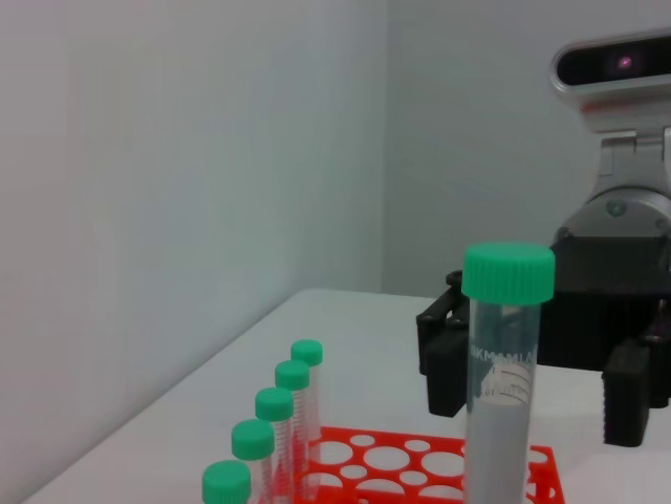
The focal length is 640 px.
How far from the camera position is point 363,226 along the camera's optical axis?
3.767ft

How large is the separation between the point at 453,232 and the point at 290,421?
0.896 metres

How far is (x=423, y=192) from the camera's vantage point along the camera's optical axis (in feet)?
4.002

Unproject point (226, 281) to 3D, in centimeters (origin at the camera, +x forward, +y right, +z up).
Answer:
(73.4, -11.7, -3.1)

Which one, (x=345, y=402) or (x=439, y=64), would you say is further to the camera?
(x=439, y=64)

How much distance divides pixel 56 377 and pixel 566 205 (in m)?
0.911

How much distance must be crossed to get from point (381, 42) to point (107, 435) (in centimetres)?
82.5

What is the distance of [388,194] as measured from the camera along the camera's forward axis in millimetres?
1245

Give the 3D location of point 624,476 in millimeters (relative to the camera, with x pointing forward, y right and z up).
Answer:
(507, 232, -174)

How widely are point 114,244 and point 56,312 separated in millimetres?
80

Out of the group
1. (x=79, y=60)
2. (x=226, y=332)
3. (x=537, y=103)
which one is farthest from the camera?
(x=537, y=103)

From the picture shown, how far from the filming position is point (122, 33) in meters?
0.532

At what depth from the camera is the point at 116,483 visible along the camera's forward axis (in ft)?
1.633

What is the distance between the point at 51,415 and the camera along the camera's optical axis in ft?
1.681

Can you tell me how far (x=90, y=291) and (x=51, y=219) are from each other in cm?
7.5

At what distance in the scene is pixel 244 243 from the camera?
0.762 metres

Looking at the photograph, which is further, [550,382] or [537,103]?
[537,103]

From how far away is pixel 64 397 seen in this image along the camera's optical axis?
1.714 feet

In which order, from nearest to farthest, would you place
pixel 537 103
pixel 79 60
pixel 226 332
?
pixel 79 60
pixel 226 332
pixel 537 103

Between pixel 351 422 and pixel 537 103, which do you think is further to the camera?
pixel 537 103

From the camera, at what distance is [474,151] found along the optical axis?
1165mm

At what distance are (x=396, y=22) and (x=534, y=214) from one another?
0.426m

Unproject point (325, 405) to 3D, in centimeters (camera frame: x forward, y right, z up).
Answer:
(61.3, -0.3, -14.5)
